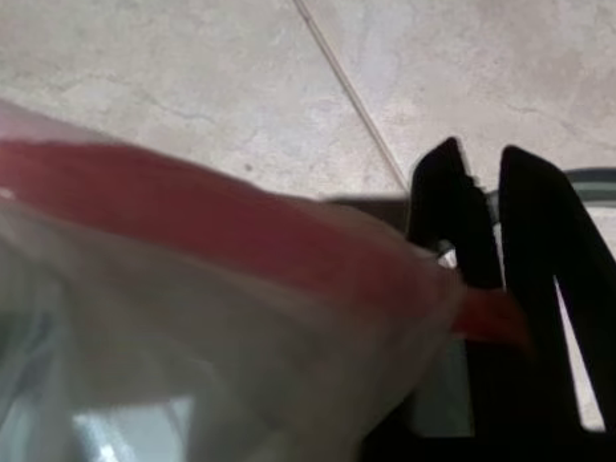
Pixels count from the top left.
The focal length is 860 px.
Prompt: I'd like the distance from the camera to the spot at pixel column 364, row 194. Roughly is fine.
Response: 335 mm

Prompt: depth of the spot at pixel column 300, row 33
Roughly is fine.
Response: 337 mm

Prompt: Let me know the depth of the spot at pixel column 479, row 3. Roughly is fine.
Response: 336 mm

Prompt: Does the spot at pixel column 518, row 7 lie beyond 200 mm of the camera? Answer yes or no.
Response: yes

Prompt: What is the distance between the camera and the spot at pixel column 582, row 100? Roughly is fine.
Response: 332 mm

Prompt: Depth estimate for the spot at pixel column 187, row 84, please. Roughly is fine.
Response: 337 mm

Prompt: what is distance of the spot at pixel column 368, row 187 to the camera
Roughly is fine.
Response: 333 mm

